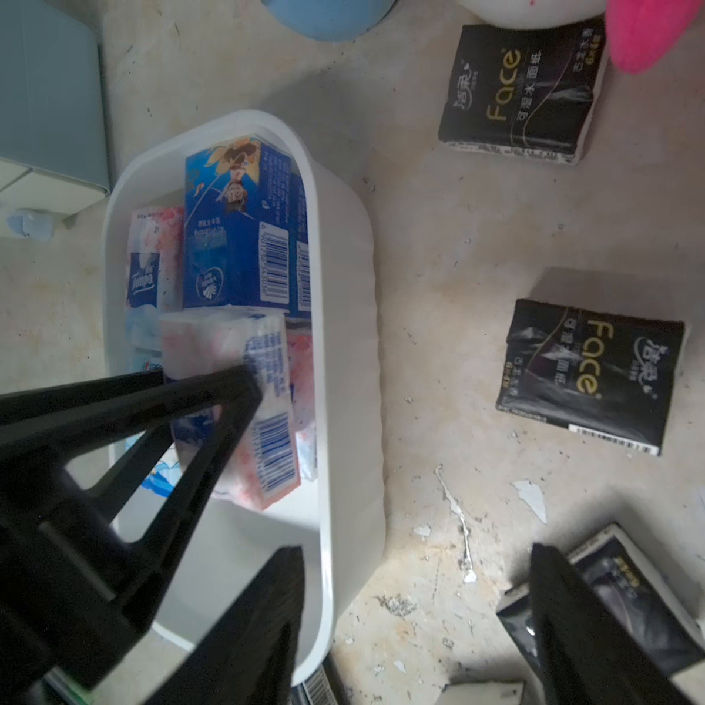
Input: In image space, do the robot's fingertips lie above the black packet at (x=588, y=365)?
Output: No.
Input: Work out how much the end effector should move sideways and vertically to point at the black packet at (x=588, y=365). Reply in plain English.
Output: Just 2.8 in right and 0.6 in up.
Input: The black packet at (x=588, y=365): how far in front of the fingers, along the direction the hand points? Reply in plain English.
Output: Something like 2.7 in.
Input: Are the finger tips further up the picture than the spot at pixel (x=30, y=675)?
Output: Yes.
